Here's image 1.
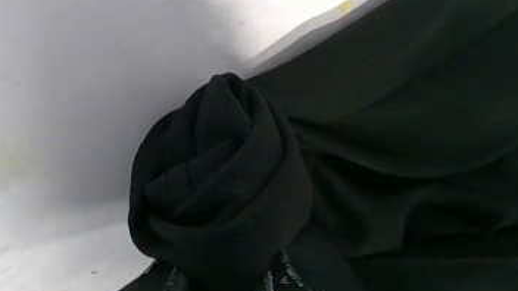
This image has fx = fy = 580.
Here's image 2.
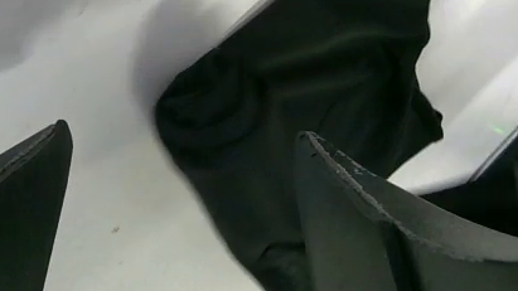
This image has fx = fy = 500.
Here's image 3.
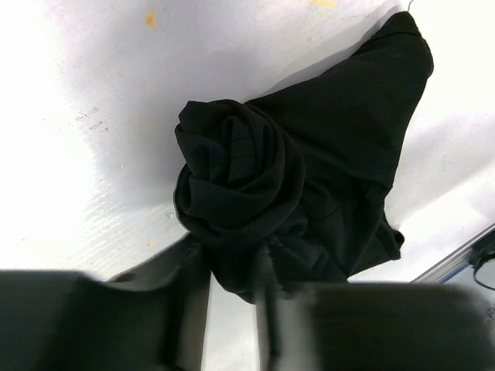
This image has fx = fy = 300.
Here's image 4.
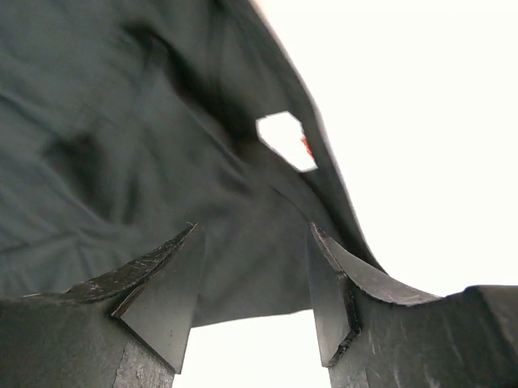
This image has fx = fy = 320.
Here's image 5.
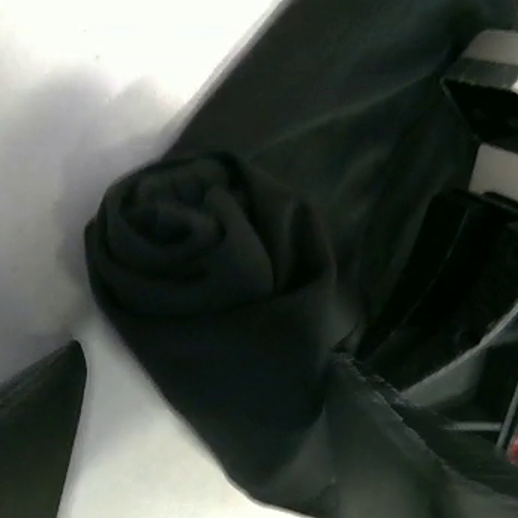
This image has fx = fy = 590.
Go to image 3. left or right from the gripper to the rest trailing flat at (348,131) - right
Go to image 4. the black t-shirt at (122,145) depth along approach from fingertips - 8.9 centimetres
